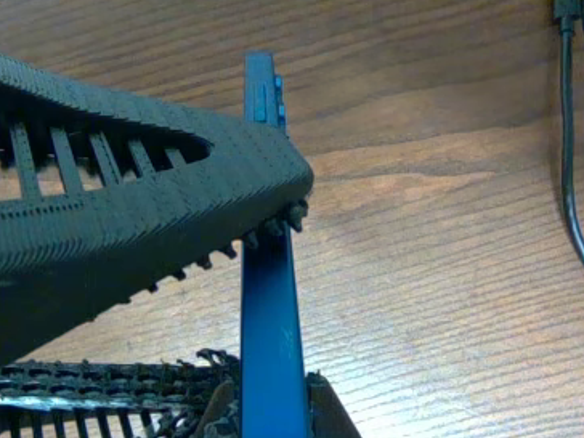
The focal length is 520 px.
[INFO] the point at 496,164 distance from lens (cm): 26
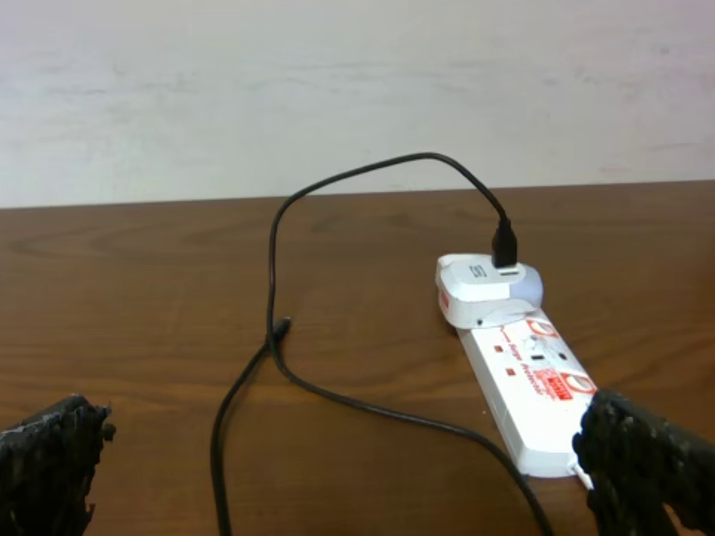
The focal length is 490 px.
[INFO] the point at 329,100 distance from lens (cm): 57
